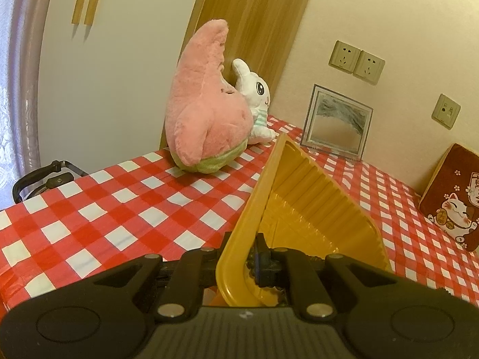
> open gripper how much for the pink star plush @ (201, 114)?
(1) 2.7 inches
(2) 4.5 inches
(2)
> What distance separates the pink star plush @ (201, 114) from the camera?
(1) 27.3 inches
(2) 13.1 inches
(2)
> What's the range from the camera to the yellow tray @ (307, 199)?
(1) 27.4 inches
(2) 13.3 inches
(2)
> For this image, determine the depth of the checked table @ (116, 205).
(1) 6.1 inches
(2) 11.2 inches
(2)
